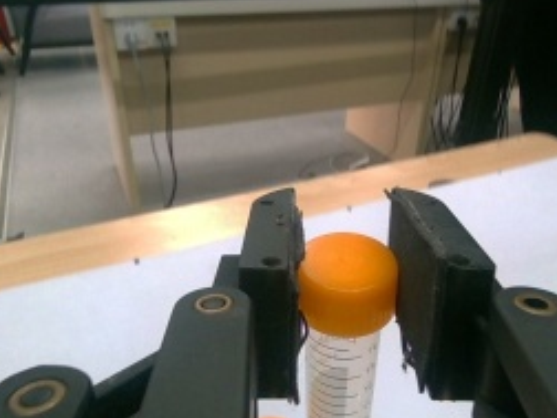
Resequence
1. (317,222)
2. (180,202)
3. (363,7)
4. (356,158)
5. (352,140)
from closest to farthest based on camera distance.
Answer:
(317,222) < (363,7) < (180,202) < (356,158) < (352,140)

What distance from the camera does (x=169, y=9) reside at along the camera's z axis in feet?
4.615

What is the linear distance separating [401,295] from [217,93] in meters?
1.543

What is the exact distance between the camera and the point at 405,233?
96 mm

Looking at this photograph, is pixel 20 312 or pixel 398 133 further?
pixel 398 133

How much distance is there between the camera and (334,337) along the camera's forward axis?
94mm

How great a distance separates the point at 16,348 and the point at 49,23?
3.671 m

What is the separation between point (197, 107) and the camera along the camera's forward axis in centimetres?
157.0

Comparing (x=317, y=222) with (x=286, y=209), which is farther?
(x=317, y=222)

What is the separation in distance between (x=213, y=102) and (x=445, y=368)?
5.127 feet

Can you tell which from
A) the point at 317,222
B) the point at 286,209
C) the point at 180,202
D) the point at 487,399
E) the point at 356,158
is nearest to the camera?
the point at 487,399

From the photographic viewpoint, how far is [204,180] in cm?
198.6

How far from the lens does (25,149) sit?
233.6cm

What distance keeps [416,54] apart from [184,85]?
851mm

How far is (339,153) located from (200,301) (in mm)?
2205

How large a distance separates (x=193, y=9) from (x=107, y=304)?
1.274 meters

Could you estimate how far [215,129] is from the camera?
247.0 centimetres

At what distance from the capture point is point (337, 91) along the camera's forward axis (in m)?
1.717

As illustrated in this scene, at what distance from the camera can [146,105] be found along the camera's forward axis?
1509 mm

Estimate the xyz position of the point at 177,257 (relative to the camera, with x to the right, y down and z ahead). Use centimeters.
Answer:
(-8.1, 4.0, 39.0)

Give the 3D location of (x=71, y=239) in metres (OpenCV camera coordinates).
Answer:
(-0.189, 0.029, 0.444)

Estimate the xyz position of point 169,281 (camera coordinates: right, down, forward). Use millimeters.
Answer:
(-82, 55, 364)

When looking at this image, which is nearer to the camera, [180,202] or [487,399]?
[487,399]
